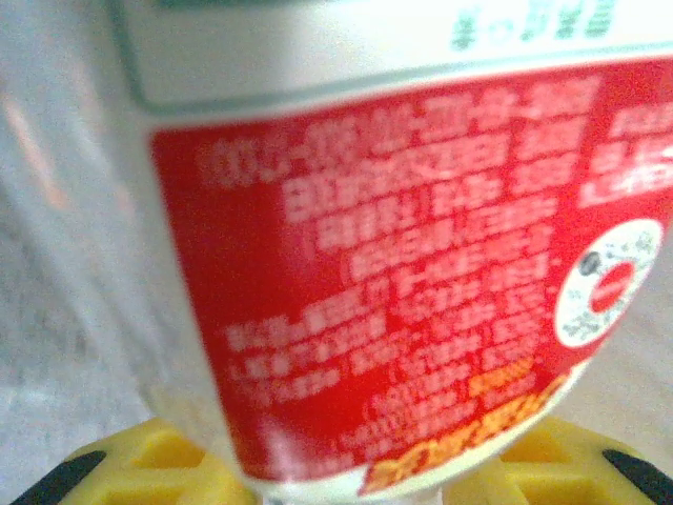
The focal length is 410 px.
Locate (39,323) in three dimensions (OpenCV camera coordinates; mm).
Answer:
(-59, 14, 79)

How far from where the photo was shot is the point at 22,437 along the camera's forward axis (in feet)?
0.286

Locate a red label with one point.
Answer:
[400, 284]

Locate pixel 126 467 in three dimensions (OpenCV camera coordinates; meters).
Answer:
(-0.031, 0.031, 0.059)

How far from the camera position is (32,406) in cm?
8.5

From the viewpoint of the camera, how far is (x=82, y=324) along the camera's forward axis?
85 mm

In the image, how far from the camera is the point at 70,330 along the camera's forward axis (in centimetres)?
8.4

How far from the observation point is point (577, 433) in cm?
6.6

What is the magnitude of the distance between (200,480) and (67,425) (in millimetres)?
56

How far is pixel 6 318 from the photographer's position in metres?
0.076

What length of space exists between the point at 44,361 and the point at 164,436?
0.112 feet

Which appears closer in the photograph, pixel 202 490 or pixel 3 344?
pixel 202 490

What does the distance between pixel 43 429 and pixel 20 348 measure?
2.3 centimetres

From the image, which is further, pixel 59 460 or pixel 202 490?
pixel 59 460

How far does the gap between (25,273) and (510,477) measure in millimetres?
87

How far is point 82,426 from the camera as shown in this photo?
95 mm

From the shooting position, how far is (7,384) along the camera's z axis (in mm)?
81
